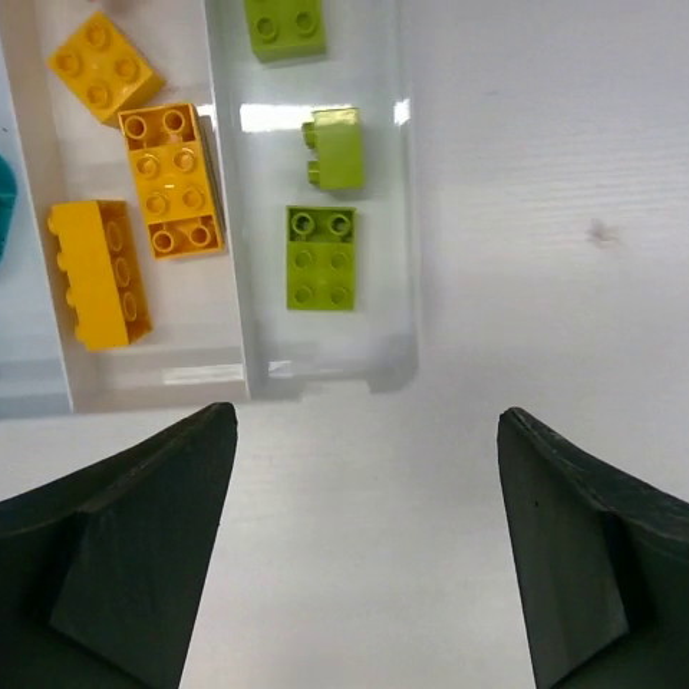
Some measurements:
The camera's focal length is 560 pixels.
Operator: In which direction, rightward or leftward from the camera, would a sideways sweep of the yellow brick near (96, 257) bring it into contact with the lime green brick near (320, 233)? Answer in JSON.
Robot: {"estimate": "rightward"}
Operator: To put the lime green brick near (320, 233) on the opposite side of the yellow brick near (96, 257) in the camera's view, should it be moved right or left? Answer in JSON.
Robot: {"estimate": "left"}
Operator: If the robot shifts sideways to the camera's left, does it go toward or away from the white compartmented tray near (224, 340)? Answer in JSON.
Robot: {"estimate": "toward"}
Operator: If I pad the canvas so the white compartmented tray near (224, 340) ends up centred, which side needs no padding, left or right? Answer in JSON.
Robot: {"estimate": "right"}
